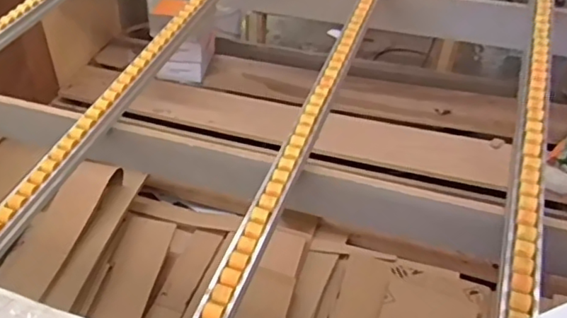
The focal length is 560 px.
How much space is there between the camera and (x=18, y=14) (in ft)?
4.048

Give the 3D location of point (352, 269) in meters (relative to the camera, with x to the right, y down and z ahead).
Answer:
(0.162, 0.272, 1.395)

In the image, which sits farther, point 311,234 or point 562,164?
point 562,164

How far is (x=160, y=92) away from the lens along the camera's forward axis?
81.49 inches

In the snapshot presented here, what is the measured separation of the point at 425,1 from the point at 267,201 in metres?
0.926

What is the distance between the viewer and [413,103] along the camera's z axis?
2130 mm

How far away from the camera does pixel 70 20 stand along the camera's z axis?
195.1 cm

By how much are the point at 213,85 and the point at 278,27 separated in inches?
34.67

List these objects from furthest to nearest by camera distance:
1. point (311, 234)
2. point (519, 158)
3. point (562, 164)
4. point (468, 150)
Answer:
point (468, 150)
point (562, 164)
point (311, 234)
point (519, 158)

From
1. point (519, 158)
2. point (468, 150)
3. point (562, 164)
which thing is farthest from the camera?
point (468, 150)

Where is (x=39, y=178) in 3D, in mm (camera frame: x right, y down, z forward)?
(-392, 30, 856)

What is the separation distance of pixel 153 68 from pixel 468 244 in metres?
0.667

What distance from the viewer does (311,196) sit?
1013mm

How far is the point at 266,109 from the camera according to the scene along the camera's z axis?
2.067 m

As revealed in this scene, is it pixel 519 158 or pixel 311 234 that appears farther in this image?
pixel 311 234

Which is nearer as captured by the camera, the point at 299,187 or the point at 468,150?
the point at 299,187

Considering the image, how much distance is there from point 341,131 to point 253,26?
0.637m

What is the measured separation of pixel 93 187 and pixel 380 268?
78.0cm

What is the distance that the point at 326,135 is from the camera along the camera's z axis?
6.702ft

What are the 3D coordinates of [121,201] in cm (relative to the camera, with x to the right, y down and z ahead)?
(-44.4, 11.6, 148.6)

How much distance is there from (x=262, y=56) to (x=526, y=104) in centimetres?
142.1

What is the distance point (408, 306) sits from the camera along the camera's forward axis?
1377 mm

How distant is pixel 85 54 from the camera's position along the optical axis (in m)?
2.079
